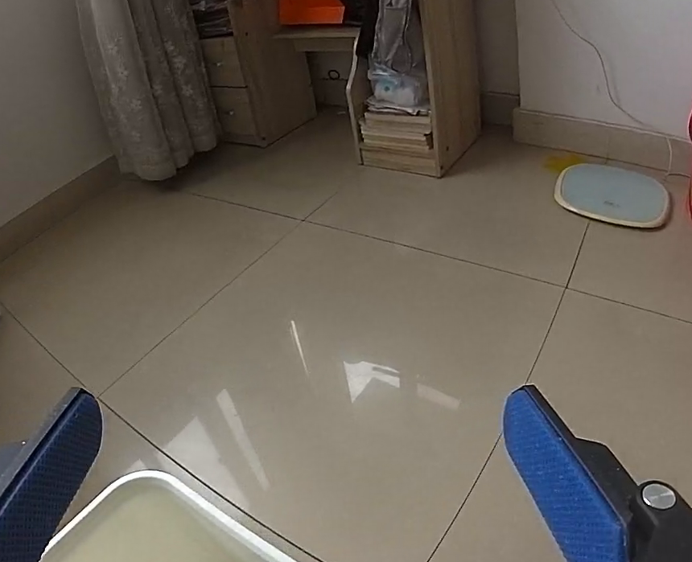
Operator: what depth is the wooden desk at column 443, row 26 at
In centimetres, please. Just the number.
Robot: 100.7
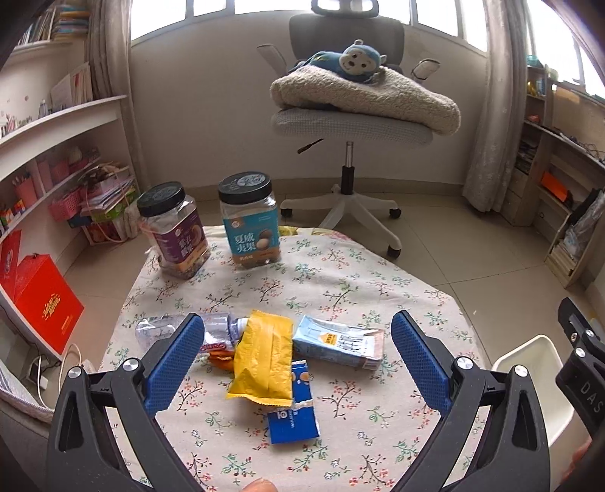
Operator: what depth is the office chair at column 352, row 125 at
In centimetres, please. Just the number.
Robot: 52.9
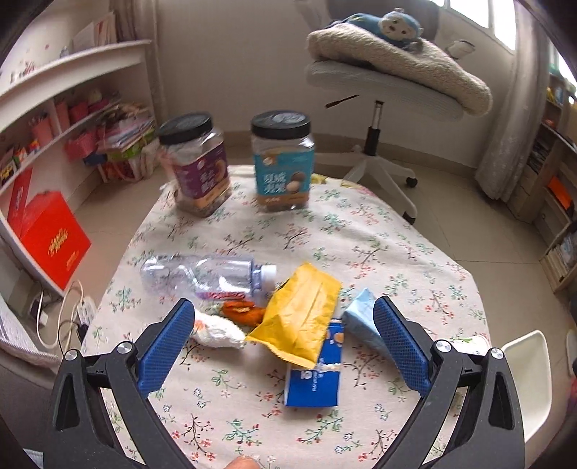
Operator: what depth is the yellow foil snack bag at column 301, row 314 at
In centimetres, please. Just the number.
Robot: 22.0
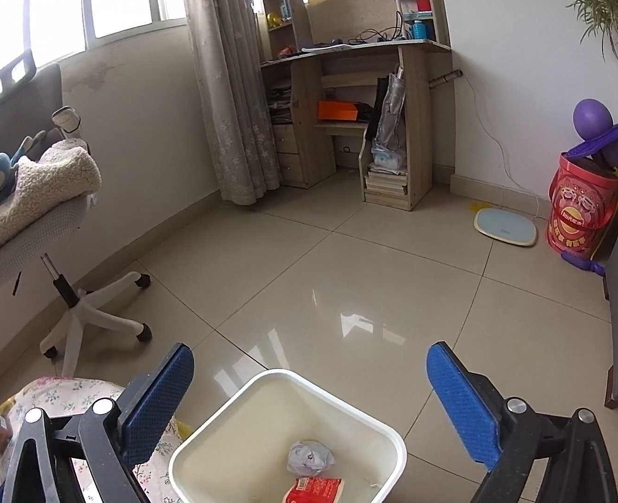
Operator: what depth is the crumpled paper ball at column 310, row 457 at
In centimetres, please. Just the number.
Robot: 39.4
